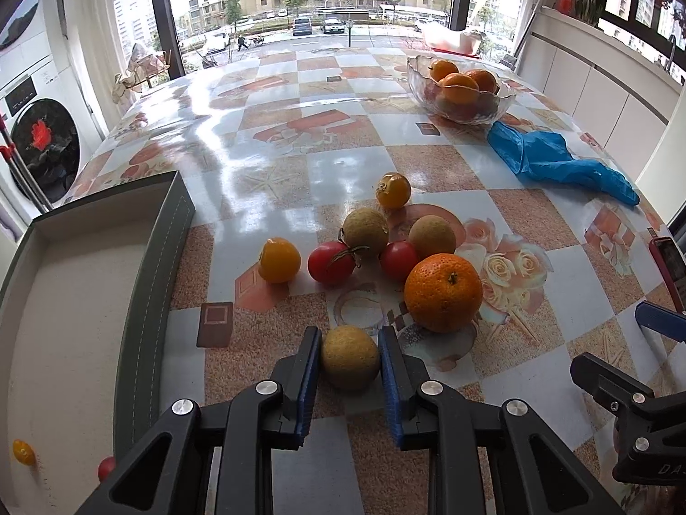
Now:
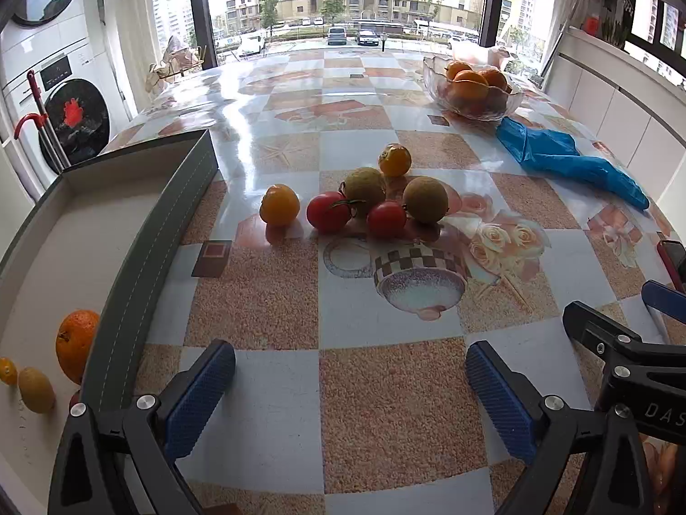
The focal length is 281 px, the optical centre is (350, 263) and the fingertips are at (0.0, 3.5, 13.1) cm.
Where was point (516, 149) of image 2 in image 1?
[511, 158]
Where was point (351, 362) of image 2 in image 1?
[378, 423]
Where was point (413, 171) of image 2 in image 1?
[413, 199]
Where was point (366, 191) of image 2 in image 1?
[368, 236]
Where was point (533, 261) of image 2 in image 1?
[537, 290]
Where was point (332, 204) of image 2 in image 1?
[335, 256]
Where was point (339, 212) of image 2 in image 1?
[343, 264]
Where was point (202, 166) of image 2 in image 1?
[179, 213]
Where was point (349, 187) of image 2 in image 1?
[349, 234]
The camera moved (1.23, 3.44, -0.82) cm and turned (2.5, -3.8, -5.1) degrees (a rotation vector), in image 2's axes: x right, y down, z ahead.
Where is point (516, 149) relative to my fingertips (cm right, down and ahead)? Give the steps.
Same point in image 1: (511, 158)
Lens distortion: too large to triangulate
Depth: about 21.3 cm
Right of the camera: about 15.5 cm
Down from the camera: about -10.6 cm
Offset = (right, down, depth) - fingertips = (15.5, -10.6, 21.3) - (0.0, 3.5, 13.1) = (15.5, -14.1, 8.2) cm
Between the fingers? no
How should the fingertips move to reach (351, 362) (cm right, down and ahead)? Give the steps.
Same point in image 1: (378, 423)
Lens distortion: too large to triangulate
Depth: about 11.2 cm
Right of the camera: about 0.1 cm
Down from the camera: about 4.1 cm
Offset = (right, down, depth) - fingertips = (0.1, 4.1, 11.2) - (0.0, 3.5, 13.1) = (0.1, 0.6, -1.9) cm
Between the fingers? yes
